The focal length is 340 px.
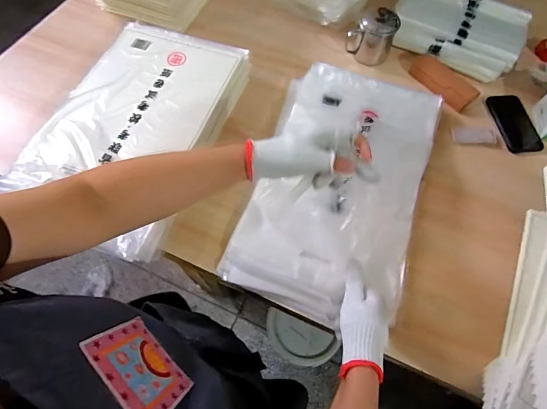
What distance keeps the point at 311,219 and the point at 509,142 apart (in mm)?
477

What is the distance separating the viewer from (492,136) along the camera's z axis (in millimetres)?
721

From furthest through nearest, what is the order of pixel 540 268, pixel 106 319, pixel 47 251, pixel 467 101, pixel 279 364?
pixel 279 364, pixel 467 101, pixel 540 268, pixel 47 251, pixel 106 319

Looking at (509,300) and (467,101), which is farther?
(467,101)

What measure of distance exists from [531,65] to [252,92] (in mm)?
681

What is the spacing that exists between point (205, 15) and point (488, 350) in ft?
3.19

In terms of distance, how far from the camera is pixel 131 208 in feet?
1.31

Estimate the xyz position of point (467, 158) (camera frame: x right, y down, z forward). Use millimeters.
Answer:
(397, -95, 691)

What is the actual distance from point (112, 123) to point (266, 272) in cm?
38.7

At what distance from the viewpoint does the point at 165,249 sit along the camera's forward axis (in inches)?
23.74

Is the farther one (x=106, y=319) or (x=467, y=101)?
(x=467, y=101)

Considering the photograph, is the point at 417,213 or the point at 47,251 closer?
the point at 47,251

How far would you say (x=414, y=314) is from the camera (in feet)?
1.84

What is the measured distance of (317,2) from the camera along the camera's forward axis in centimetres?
81.8

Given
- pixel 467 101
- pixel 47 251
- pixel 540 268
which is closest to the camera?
pixel 47 251

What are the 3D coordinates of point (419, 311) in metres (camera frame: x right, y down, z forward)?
(0.242, 0.177, 0.562)

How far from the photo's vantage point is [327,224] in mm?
601

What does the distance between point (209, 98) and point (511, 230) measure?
1.976 ft

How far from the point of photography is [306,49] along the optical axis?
32.63 inches

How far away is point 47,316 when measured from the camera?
248mm

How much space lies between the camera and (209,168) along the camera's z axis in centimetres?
41.4

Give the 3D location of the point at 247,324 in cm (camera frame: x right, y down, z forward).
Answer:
(-9.9, 47.0, 134.2)

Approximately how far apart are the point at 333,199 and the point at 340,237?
7.1 centimetres
